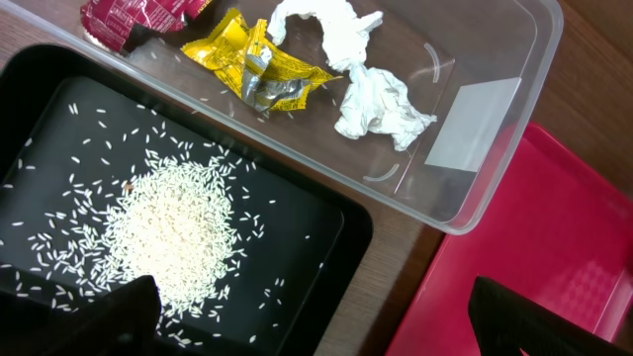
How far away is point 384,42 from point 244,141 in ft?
0.522

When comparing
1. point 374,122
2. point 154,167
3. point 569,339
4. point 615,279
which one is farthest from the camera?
point 615,279

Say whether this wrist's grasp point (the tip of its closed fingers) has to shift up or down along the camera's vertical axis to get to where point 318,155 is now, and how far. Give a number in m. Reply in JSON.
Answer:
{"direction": "up", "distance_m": 0.055}

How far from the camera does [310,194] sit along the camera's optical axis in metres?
0.287

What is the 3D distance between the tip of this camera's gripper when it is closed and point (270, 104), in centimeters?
17.2

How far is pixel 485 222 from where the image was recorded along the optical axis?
34.6 cm

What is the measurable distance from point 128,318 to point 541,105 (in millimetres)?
427

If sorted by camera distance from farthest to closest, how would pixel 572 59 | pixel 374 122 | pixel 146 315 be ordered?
1. pixel 572 59
2. pixel 374 122
3. pixel 146 315

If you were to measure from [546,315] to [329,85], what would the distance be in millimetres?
245

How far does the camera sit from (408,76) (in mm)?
306

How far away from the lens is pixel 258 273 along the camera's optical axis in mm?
279

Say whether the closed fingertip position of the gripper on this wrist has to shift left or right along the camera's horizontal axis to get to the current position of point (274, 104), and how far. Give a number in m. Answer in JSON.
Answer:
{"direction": "left", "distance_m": 0.031}

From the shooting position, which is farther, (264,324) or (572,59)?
(572,59)

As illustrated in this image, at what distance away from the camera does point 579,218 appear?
0.386 m

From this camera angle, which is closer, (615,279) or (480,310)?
(480,310)

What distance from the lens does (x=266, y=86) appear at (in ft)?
0.786

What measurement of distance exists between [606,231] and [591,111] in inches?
6.07

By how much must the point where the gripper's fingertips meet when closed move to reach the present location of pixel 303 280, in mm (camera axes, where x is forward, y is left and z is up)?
(197, 12, -58)

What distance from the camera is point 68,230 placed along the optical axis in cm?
23.6

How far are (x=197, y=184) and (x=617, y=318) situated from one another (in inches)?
21.12

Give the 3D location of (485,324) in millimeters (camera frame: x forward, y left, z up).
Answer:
(87, -46, -40)

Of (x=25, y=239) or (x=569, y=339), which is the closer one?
(x=569, y=339)

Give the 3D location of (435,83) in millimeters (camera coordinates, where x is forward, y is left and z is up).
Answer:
(316, -116, 94)

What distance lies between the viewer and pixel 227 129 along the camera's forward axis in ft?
0.836

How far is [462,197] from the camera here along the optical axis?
0.759 feet

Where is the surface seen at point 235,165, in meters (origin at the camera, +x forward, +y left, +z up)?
(0.266, 0.067, 0.011)

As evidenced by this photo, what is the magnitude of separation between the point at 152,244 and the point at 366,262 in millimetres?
190
